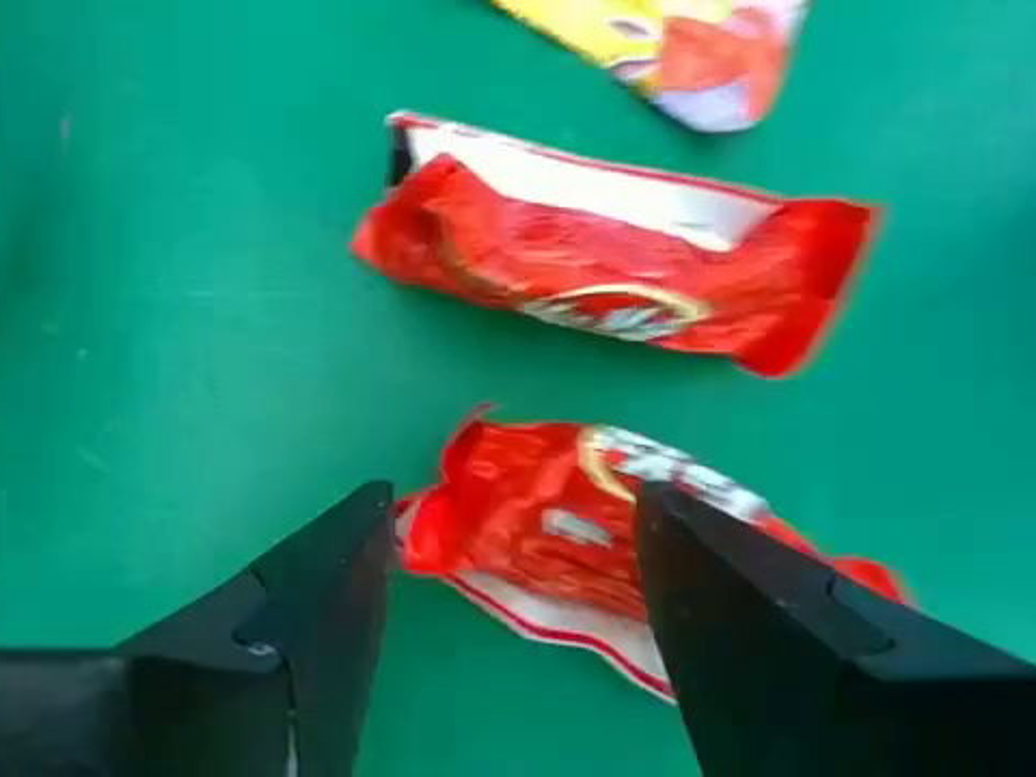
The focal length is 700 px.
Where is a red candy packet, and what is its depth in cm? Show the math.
Pixel: (668, 260)
Edges: (387, 196), (838, 296)
Apparent size = √((838 - 387)² + (296 - 196)²) = 462 px
Actual size ≈ 7.9 cm
Distance = focal length × actual size / apparent size = 700 × 7.9 / 462 = 12.0 cm
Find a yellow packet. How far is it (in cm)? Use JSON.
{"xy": [696, 52], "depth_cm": 14.2}
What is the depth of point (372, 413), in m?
0.13
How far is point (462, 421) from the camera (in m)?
0.13
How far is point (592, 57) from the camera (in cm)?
14.7
